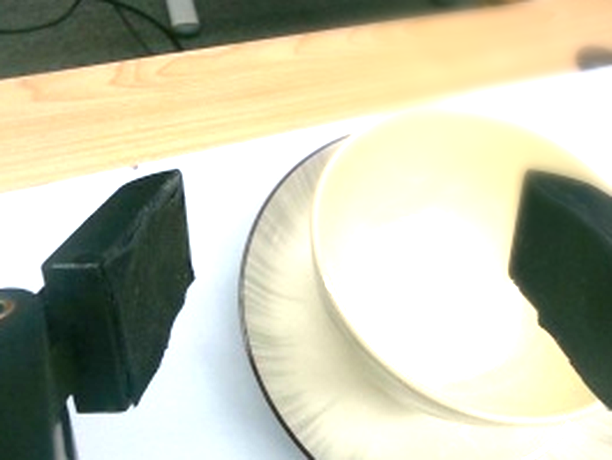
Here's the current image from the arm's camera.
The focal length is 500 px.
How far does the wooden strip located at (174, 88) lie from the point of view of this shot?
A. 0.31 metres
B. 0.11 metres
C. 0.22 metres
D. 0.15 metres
A. 0.31 metres
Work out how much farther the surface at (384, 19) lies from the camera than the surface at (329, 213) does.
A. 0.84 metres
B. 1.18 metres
B. 1.18 metres
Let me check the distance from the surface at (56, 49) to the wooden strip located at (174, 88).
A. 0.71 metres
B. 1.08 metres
B. 1.08 metres
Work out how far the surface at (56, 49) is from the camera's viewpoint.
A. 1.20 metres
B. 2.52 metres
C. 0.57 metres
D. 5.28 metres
A. 1.20 metres
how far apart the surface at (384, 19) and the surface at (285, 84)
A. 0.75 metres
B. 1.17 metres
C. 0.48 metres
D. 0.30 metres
B. 1.17 metres
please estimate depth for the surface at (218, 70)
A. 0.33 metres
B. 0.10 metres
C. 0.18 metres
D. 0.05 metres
A. 0.33 metres
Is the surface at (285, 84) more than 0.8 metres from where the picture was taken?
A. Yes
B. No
B. No
